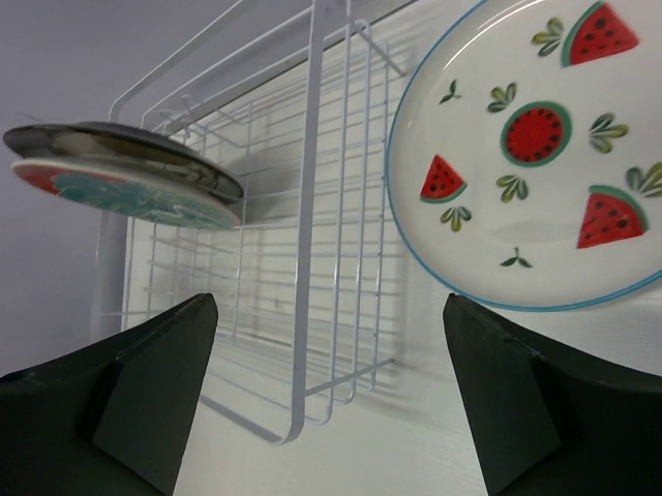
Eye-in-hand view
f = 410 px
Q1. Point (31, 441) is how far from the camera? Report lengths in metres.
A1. Roughly 0.059m.

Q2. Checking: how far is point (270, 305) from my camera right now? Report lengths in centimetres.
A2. Roughly 43.7cm.

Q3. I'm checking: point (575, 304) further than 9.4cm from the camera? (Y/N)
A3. Y.

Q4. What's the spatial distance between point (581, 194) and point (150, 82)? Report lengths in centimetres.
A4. Roughly 43.6cm.

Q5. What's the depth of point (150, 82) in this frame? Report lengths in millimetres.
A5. Roughly 452mm.

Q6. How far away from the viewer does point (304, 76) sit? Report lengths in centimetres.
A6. Roughly 42.8cm.

